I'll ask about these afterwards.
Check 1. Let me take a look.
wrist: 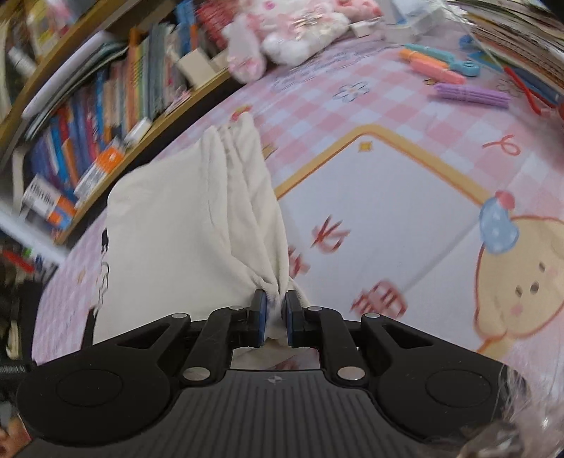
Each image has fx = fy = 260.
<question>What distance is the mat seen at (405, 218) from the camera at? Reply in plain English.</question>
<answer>15.8 cm, roughly.</answer>
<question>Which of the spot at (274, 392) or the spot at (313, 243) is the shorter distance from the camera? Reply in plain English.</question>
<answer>The spot at (274, 392) is closer.</answer>
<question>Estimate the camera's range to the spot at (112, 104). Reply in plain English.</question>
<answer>Somewhere near 44.2 cm.</answer>
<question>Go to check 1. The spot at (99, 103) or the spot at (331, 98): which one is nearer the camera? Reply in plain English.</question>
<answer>The spot at (331, 98) is closer to the camera.</answer>
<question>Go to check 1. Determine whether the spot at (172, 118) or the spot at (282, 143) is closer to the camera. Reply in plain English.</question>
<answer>The spot at (282, 143) is closer.</answer>
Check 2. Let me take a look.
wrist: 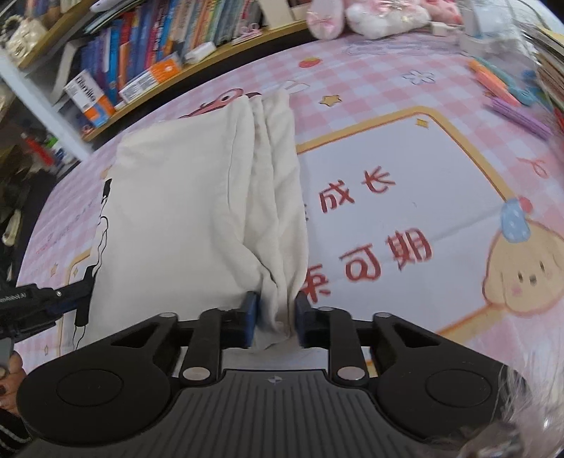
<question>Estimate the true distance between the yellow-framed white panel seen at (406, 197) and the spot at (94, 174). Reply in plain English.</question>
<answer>Straight line: 53.5 cm.</answer>
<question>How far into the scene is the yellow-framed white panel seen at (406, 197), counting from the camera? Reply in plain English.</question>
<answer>18.0 cm from the camera.</answer>
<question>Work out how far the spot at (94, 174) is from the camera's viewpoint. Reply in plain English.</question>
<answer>43.5 cm, roughly.</answer>
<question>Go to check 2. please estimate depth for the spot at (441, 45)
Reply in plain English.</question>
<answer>28.0 cm, roughly.</answer>
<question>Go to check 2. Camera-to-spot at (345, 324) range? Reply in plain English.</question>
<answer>Somewhere near 8.2 cm.</answer>
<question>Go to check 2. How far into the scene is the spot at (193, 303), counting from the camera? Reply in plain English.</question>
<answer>That's 16.5 cm.</answer>
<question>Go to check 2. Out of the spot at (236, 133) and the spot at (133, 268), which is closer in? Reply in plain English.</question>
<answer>The spot at (133, 268) is the nearer one.</answer>
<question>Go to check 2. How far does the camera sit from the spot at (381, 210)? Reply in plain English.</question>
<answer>18.2 cm.</answer>
